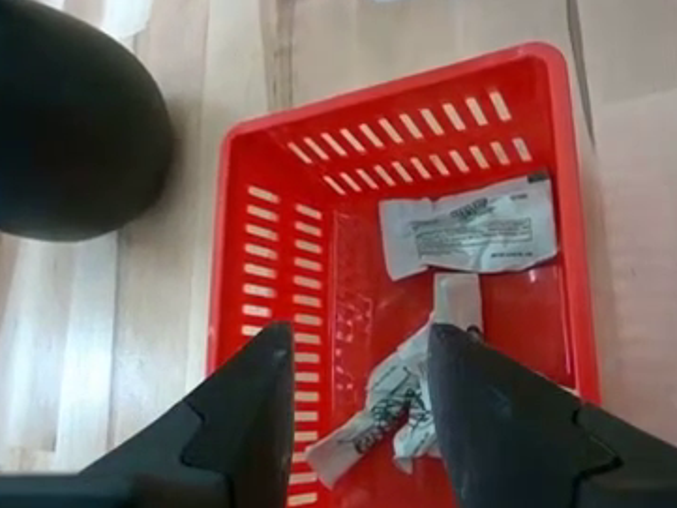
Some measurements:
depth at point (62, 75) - 0.23 meters
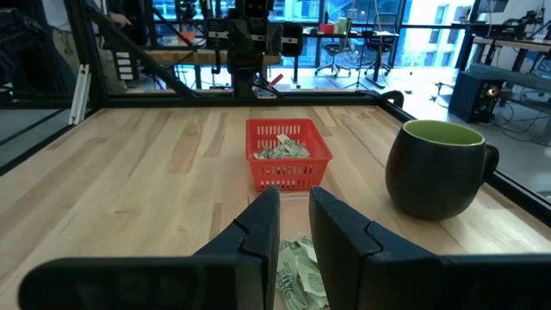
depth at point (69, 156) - 0.47 meters
